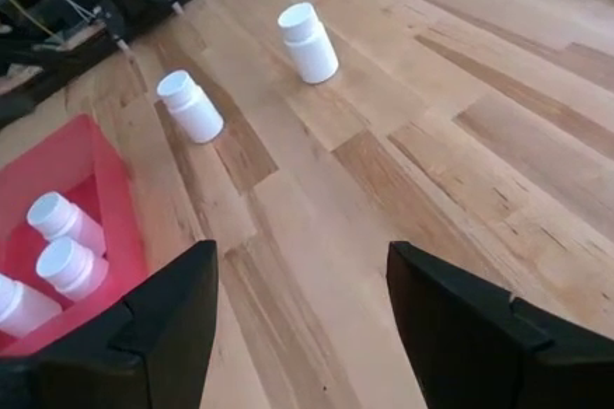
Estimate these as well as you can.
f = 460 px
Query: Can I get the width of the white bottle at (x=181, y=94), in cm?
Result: 3.8 centimeters wide.
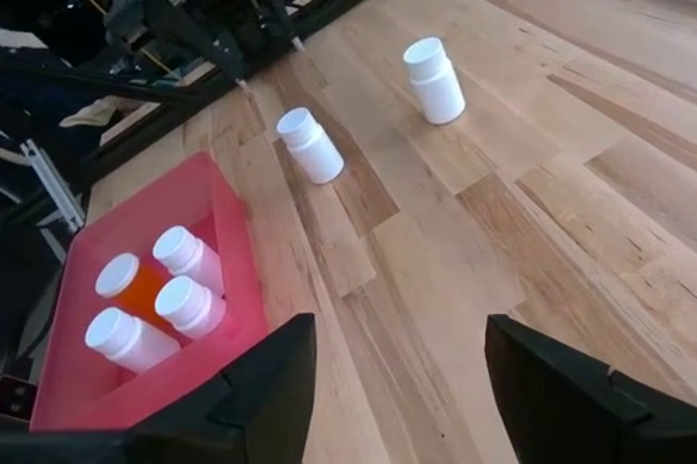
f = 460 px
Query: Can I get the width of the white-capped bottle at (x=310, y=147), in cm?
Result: 3.8 centimeters wide.
